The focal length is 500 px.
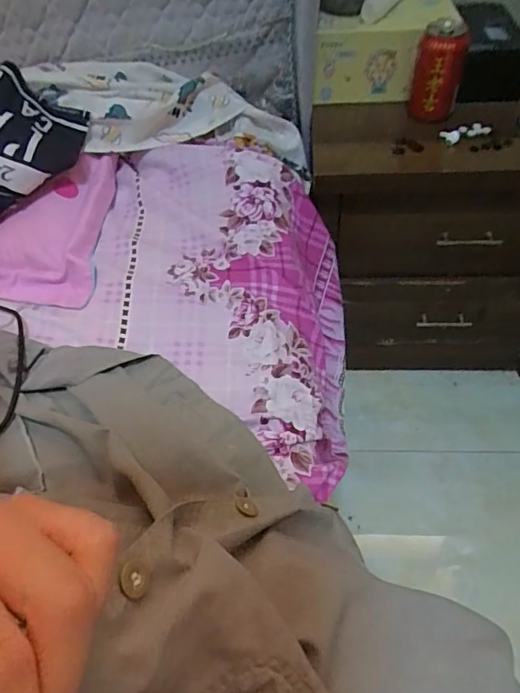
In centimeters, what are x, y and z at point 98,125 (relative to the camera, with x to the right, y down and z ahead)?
(-20.6, -28.2, 64.3)

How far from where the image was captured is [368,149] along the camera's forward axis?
0.68m

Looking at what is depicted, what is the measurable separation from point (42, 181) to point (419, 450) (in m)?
0.74

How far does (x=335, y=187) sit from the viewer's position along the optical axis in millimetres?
663

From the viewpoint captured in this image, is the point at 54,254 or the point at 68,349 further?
the point at 54,254

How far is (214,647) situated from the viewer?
0.773 feet

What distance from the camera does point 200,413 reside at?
0.46 metres

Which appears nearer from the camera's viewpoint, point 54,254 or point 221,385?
point 221,385

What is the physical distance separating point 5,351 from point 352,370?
68.9 centimetres

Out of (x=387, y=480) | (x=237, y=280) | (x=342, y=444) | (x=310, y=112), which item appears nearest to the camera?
(x=237, y=280)

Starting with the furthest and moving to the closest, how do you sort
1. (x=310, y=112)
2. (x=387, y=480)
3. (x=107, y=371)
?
(x=387, y=480) → (x=310, y=112) → (x=107, y=371)

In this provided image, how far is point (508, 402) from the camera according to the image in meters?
0.96

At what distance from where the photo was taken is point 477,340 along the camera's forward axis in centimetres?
90.0

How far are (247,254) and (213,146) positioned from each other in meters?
0.19

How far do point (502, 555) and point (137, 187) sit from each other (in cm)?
78.3

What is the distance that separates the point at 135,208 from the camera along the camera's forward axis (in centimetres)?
63.6

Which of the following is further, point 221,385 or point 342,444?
point 342,444

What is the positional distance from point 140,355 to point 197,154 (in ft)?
1.00

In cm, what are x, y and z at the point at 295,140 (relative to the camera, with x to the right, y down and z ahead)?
(5.1, -29.4, 71.9)

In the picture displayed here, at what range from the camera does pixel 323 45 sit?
27.30 inches

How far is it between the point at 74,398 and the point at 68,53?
1.760ft

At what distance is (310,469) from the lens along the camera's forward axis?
0.45 metres

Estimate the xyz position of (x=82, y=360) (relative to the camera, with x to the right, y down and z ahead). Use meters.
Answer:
(-0.172, 0.013, 0.490)
